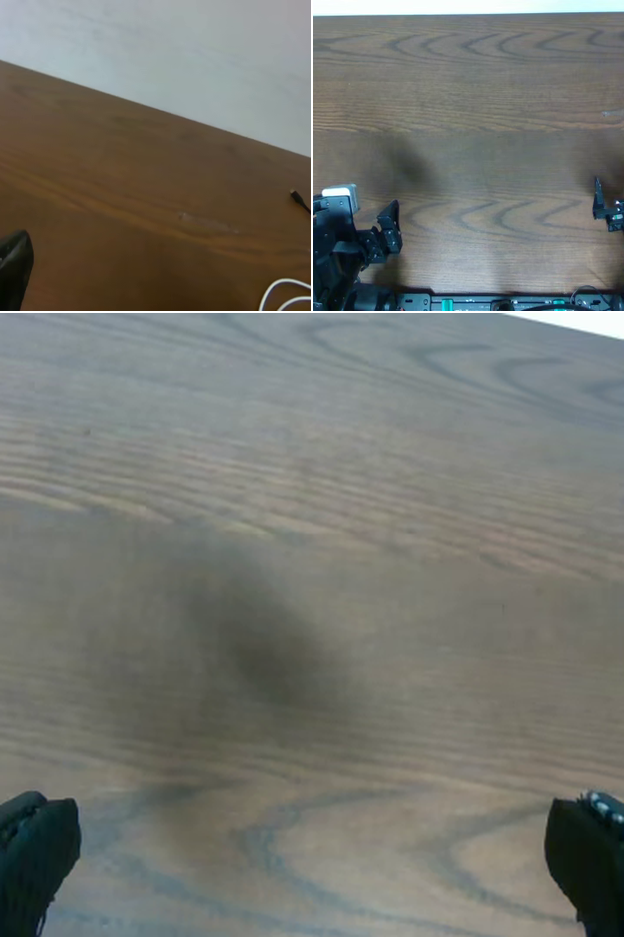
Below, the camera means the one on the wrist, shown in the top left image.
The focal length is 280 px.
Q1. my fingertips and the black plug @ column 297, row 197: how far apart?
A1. The black plug @ column 297, row 197 is 43.0 cm away.

